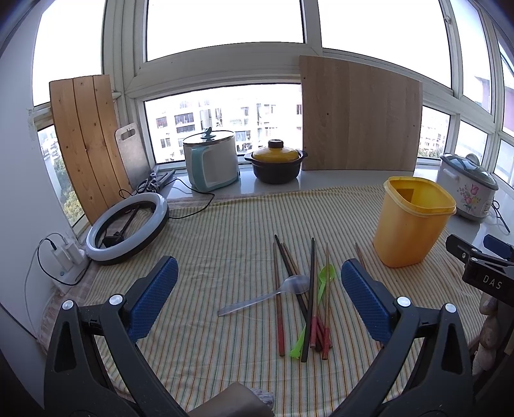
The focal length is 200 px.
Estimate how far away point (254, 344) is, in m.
0.210
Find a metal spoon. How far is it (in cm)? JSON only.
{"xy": [297, 284], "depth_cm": 29.0}
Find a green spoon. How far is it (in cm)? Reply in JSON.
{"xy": [295, 352], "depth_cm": 19.1}
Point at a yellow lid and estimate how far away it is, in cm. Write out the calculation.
Pixel: (275, 154)
Opposite edges: (255, 151), (296, 151)
Size in the image = 296 - 255 = 41 px
Real size ~ 12.5 cm
Distance = focal length * real size / size in the image = 200 * 12.5 / 41 = 61.0 cm
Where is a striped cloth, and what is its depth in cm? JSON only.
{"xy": [199, 352], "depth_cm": 19.8}
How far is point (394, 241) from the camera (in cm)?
26.8
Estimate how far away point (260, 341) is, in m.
0.215
